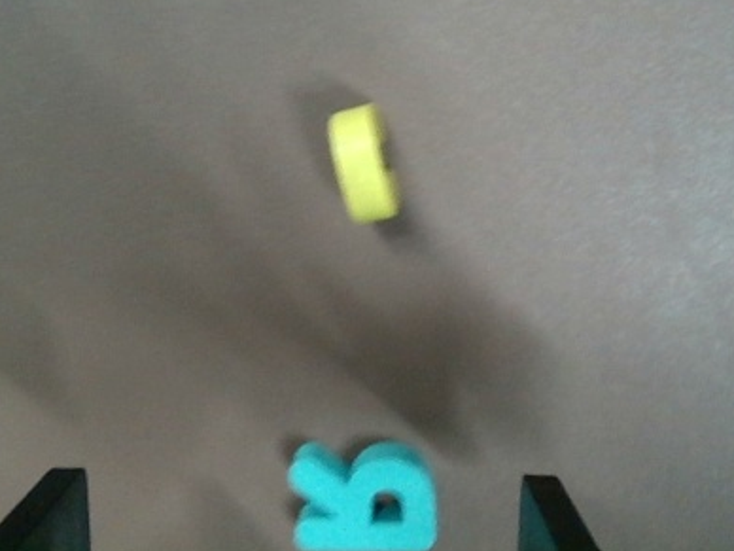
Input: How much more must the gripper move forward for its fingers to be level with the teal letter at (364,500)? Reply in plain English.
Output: 0.010 metres or so.
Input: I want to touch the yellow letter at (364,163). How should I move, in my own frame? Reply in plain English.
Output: Looks like 0.013 metres to the right, 0.077 metres up and 0.015 metres back.
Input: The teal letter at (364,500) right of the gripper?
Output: Yes
